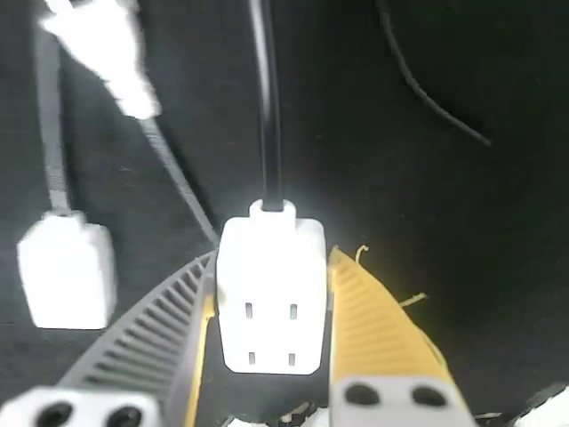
more remote of the white outlet socket at (270, 302) and the point at (438, 302): the point at (438, 302)
the blurred white plug at (99, 44) camera range: 133 millimeters
the blurred white plug at (99, 44) distance from the white outlet socket at (270, 302): 100 millimeters
the point at (478, 135) z-depth: 161 millimeters
viewer distance to the point at (436, 149): 164 millimeters
distance camera to the point at (52, 309): 177 millimeters
the point at (550, 36) distance from viewpoint: 142 millimeters
